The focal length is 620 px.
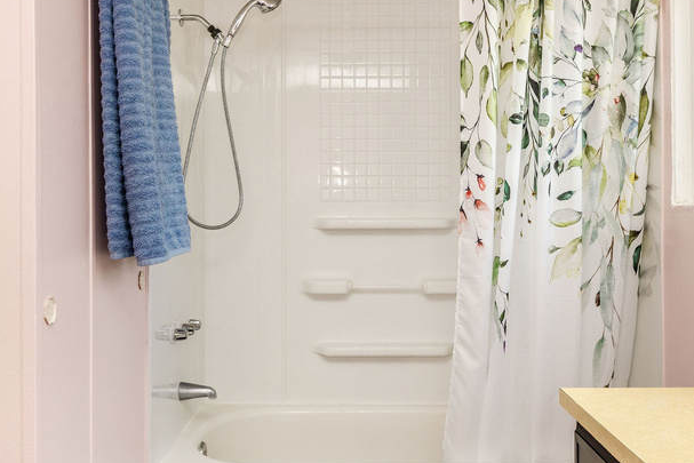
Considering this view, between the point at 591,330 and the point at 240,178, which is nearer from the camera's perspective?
the point at 591,330

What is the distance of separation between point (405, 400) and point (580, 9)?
147cm

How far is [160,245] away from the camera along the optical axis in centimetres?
138

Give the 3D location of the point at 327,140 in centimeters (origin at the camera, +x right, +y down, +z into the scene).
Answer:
(-7, -34, 230)

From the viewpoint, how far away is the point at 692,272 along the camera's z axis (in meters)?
1.51

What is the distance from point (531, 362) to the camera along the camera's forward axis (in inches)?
67.2

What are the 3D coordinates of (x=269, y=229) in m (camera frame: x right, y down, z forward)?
(-0.28, -0.01, 2.34)

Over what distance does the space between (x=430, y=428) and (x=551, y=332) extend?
75cm

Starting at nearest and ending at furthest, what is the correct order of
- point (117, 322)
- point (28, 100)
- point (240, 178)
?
1. point (28, 100)
2. point (117, 322)
3. point (240, 178)

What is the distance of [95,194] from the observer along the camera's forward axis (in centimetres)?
142

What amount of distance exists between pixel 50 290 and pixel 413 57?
1.52 m

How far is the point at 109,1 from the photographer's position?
136cm

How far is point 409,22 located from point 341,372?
132cm

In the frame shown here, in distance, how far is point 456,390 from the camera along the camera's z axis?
1751mm

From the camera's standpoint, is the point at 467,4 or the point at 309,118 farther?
the point at 309,118

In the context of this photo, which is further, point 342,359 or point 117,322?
point 342,359

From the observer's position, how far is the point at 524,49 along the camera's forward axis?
5.40ft

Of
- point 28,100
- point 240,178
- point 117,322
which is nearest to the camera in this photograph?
point 28,100

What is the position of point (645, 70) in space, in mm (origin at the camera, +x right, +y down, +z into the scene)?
(814, -439, 1648)

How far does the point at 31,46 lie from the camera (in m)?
1.12

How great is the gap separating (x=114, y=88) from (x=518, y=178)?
1.03 meters

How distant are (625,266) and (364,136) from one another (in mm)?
1036

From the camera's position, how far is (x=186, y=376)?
2.14m
